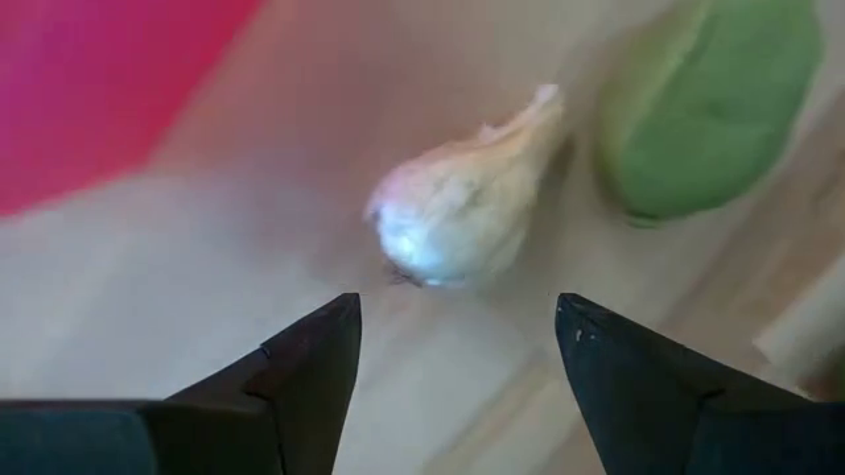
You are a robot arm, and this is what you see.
Query: Given the fingertips' 1.7 centimeters straight-line range, does the white garlic bulb lie out of range? Write 1 for yes and 0 for no.
Result: 1
Query: From the camera's viewpoint, is the green fruit at (705, 91) to the left of the gripper? Write 1 for yes and 0 for no.
Result: 0
Query: To drag the green fruit at (705, 91) across to the white garlic bulb, does it go up or down in the image?
Result: down
